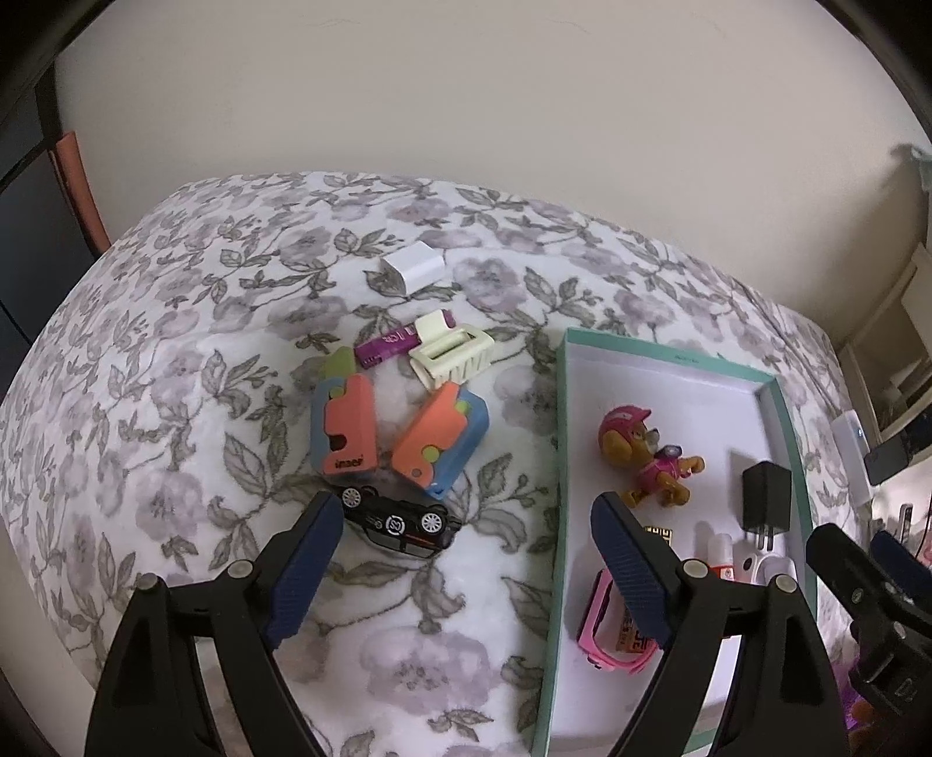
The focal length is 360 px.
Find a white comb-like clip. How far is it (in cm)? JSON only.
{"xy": [458, 353], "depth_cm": 23.1}
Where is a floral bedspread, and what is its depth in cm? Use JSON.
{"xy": [156, 411], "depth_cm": 22.1}
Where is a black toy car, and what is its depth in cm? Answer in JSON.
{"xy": [406, 527], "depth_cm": 17.3}
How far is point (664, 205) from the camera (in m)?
0.36
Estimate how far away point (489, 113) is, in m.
0.34
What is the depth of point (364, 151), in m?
0.42
